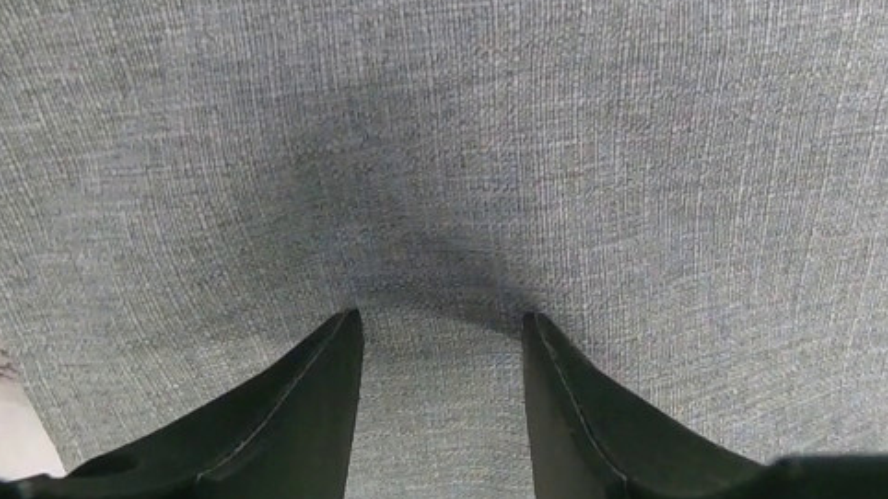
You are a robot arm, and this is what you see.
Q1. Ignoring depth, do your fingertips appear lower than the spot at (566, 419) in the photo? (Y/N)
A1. N

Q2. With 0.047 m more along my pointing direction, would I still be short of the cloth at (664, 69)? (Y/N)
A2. N

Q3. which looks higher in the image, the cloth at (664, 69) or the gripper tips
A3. The cloth at (664, 69)

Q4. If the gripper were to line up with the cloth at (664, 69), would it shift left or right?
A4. Right!

